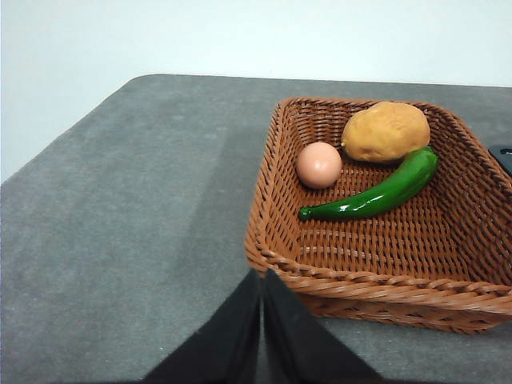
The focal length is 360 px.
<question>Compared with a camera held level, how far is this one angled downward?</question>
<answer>About 33°.</answer>
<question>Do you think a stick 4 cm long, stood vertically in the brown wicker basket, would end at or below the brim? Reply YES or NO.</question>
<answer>YES.</answer>
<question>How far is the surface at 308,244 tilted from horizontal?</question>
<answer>About 3°.</answer>
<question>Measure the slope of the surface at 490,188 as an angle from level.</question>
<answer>About 67°.</answer>
